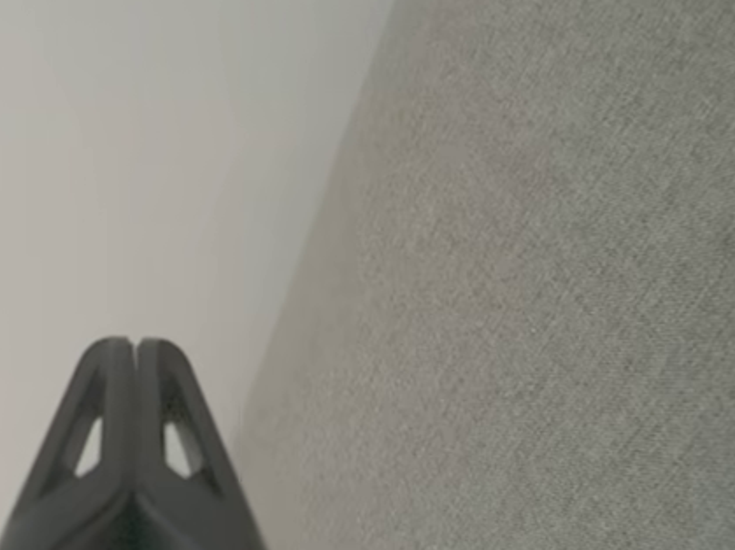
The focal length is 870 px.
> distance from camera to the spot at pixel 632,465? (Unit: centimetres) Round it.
21 centimetres
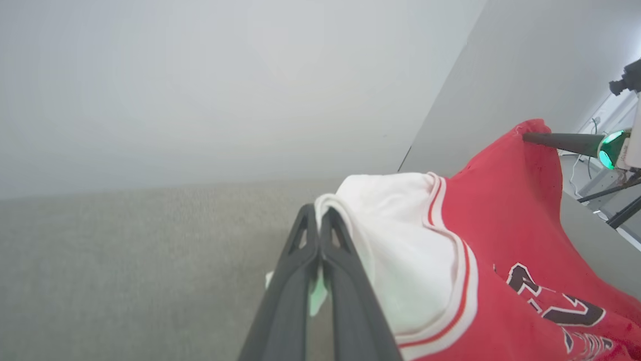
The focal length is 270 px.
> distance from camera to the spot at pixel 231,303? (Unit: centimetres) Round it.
23 centimetres
